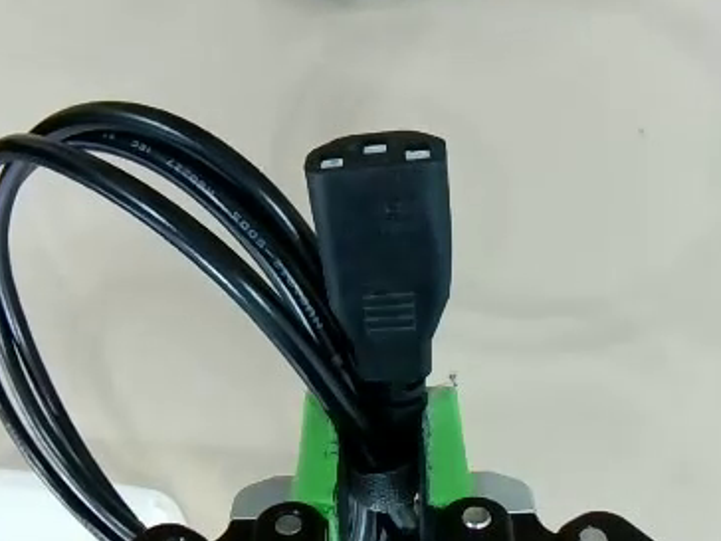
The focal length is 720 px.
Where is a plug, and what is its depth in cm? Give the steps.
Location: (375, 185)
Endpoints: (322, 264), (450, 255)
Size in the image = √((450 - 322)² + (264 - 255)²) = 128 px
True size ≈ 2.2 cm
Distance = focal length × true size / size in the image = 720 × 2.2 / 128 = 12.4 cm
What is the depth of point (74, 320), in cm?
34.9
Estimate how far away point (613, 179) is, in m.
0.274
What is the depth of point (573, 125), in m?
0.266
